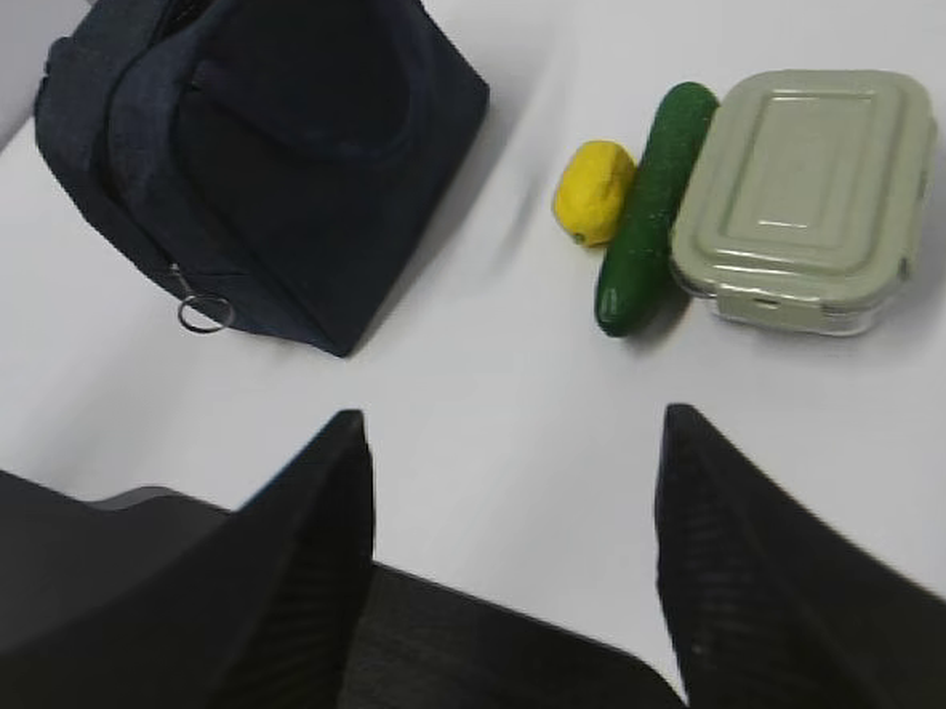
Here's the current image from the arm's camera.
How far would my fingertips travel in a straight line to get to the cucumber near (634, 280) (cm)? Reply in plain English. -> The distance from the fingertips to the cucumber near (634, 280) is 28 centimeters.
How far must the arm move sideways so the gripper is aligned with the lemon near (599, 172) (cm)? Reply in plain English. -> The lateral offset of the lemon near (599, 172) from the gripper fingertips is 6 centimeters to the right.
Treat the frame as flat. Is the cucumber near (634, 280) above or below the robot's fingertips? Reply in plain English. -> The cucumber near (634, 280) appears above the robot's fingertips in the frame.
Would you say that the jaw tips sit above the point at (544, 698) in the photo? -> Yes.
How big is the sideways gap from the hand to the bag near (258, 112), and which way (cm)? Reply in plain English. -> Relative to the jaws, the side-to-side position of the bag near (258, 112) is 12 centimeters to the left.
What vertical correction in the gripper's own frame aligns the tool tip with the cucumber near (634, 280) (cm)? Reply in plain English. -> The gripper's vertical error to the cucumber near (634, 280), expressed in its own frame, is 8 centimeters down.
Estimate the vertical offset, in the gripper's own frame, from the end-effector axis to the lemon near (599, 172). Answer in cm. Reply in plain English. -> The up/down offset of the lemon near (599, 172) from the tool axis, in the gripper's own frame, is 5 centimeters down.
